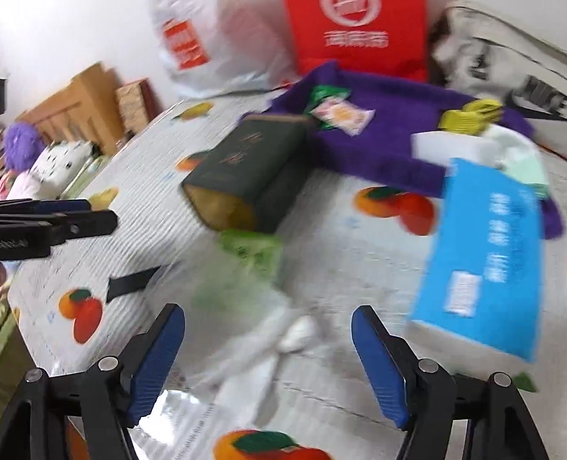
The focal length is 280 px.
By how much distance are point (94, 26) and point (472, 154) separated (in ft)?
3.517

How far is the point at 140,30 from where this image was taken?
22.46 inches

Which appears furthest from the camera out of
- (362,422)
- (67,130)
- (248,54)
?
(67,130)

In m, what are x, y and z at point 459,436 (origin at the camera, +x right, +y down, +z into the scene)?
(0.119, 0.134, 0.117)

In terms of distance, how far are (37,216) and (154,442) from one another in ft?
0.582

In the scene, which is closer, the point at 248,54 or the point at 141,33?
the point at 248,54

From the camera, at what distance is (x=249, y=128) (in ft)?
0.860

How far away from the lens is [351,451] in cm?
13.0

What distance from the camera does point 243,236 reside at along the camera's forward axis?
0.730 ft

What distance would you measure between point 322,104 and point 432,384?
0.360 m

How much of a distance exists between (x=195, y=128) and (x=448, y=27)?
45.8 centimetres

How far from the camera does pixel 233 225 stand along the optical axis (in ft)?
0.791

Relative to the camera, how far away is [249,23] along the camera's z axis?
1.221ft

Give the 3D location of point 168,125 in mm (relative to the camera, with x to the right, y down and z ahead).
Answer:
(-209, -194, 457)

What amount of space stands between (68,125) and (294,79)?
3.833 ft

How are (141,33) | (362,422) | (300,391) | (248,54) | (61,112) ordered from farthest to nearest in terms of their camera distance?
(61,112) > (141,33) > (248,54) > (300,391) > (362,422)

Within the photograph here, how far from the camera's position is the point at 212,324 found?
0.198m

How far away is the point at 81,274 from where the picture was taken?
0.861ft

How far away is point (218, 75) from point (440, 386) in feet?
1.662

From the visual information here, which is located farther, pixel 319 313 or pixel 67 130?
pixel 67 130

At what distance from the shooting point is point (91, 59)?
702 millimetres

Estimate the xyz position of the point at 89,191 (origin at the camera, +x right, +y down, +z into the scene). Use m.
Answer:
(-0.316, -0.065, 0.373)

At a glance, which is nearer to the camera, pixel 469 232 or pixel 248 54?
pixel 469 232
